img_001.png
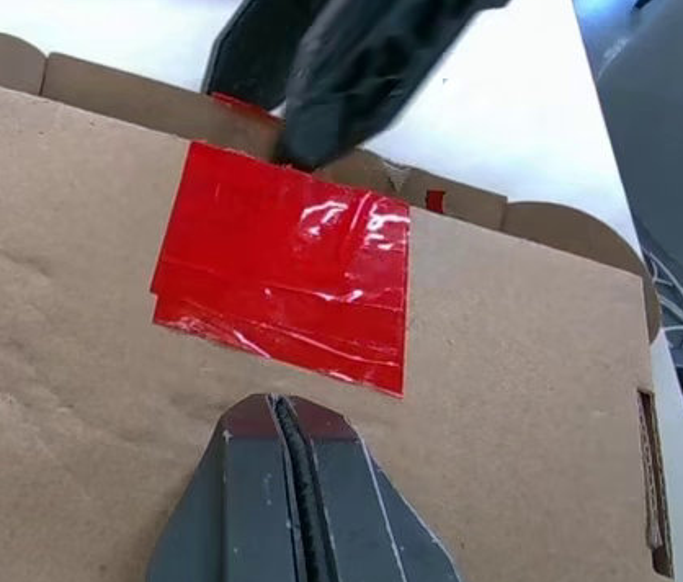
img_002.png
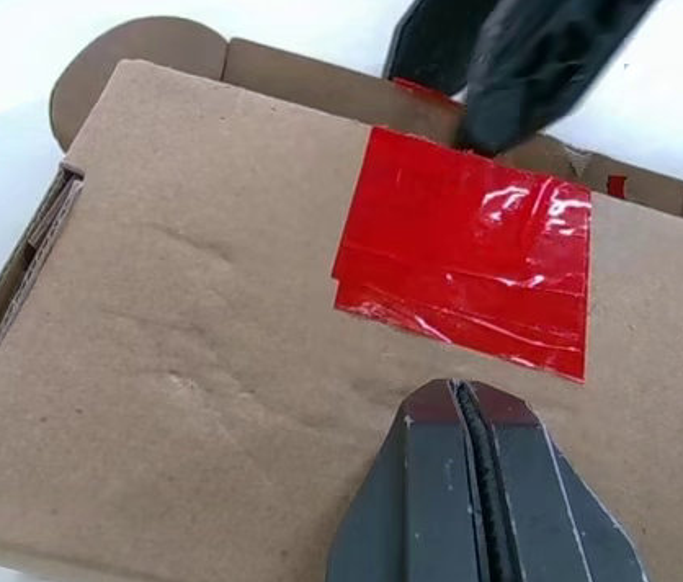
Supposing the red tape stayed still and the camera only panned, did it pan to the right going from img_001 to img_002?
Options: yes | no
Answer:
no
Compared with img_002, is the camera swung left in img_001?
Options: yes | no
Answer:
no
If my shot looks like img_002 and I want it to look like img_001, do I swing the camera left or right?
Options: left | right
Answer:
right
